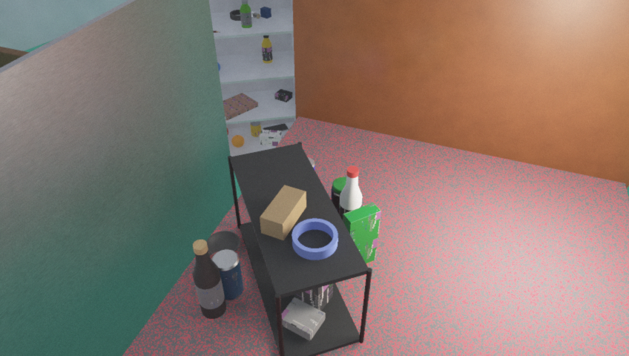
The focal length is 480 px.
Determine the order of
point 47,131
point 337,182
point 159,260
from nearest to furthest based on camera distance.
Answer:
point 47,131, point 337,182, point 159,260

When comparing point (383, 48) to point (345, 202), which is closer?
point (345, 202)

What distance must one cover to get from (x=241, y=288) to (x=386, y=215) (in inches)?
19.20

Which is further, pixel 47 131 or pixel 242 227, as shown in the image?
pixel 242 227

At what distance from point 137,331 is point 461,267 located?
1.185 metres

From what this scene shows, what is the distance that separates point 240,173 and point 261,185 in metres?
0.071

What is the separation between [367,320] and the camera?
1152 millimetres

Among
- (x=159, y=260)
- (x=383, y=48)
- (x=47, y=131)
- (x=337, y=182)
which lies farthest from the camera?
(x=159, y=260)

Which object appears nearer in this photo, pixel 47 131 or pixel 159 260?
pixel 47 131

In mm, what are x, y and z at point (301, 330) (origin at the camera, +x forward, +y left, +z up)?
(1088, 29, -346)

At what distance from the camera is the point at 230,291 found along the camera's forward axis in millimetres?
1168

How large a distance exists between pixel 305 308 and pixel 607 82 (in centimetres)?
107.1

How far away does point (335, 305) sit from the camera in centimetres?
117.1

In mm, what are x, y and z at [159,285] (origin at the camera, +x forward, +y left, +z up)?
(1816, 589, -406)

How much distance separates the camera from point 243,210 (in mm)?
1444

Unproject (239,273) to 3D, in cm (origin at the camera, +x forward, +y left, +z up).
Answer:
(116.2, 18.1, -23.1)

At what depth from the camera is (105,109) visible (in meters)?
1.336

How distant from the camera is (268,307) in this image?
1166 mm

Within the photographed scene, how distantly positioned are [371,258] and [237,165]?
0.434 m

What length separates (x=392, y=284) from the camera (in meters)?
1.233

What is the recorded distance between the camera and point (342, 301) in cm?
117.9

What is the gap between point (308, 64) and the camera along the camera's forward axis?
1.692m

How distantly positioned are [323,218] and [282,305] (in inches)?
10.57
